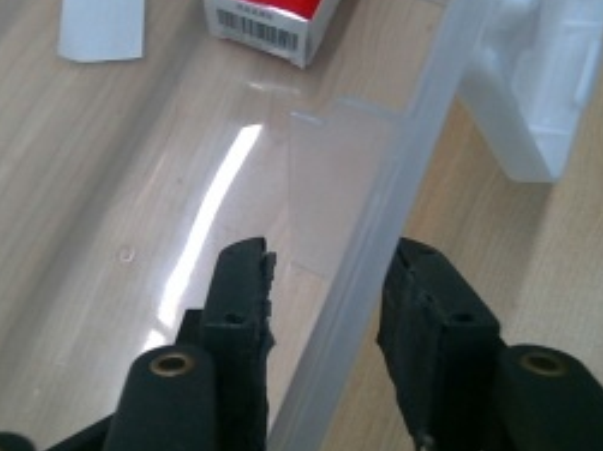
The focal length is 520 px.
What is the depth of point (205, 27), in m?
0.20
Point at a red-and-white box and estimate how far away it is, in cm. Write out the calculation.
Location: (270, 1)
Edges: (207, 15), (330, 15)
Span in pixels = 330 − 207 = 123 px
Actual span ≈ 4.4 cm
Depth = focal length × actual span / span in pixels = 520 × 4.4 / 123 = 18.6 cm
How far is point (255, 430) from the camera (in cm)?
7.7
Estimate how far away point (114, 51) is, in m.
0.20
